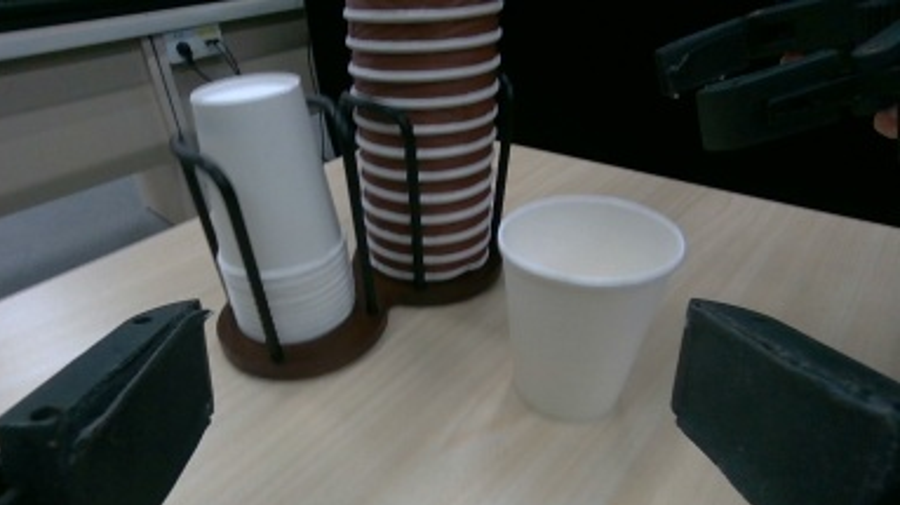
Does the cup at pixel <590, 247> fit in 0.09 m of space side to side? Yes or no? yes
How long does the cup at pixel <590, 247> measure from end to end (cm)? Approximately 10.7 cm.
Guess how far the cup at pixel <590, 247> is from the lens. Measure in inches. 9.8 in, roughly.
